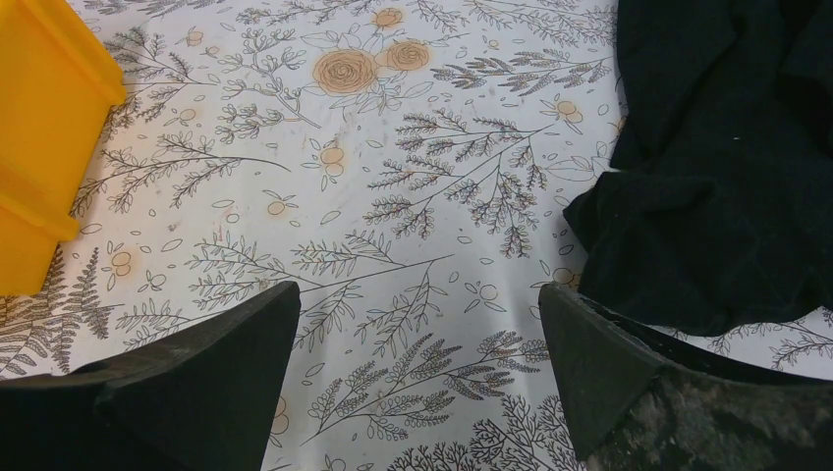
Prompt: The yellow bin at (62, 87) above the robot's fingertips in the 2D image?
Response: yes

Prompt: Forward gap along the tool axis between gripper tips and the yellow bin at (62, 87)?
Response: 11.1 cm

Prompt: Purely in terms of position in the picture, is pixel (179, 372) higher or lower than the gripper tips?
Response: lower

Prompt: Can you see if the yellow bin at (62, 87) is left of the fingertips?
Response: yes

